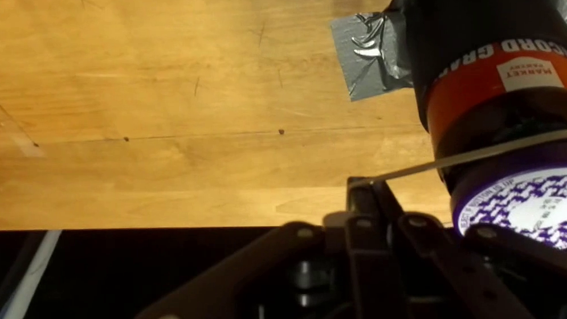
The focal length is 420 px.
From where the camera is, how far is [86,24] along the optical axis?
0.889 ft

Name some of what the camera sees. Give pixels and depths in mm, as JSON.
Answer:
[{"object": "thin pale elastic", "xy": [476, 156], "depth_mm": 160}]

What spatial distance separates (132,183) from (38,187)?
0.333 ft

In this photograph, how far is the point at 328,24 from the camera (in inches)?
10.14

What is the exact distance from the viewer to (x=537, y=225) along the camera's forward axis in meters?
0.173

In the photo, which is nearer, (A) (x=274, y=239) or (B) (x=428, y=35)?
(A) (x=274, y=239)

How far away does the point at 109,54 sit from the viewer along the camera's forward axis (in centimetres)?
28.9

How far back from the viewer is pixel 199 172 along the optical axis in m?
0.388

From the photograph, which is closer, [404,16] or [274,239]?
[274,239]

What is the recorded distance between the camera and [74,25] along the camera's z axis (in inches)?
10.72

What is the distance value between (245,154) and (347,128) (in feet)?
0.302

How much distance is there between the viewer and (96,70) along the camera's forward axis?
0.986ft

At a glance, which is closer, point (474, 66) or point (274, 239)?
point (274, 239)

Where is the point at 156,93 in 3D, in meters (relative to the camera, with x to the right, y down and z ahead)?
(-0.095, -0.050, 0.314)

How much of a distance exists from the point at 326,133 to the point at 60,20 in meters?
0.202

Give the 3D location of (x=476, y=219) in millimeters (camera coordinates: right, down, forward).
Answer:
(79, 25, 172)

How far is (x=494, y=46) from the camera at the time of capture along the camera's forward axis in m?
0.178

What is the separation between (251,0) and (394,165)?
19.0 cm
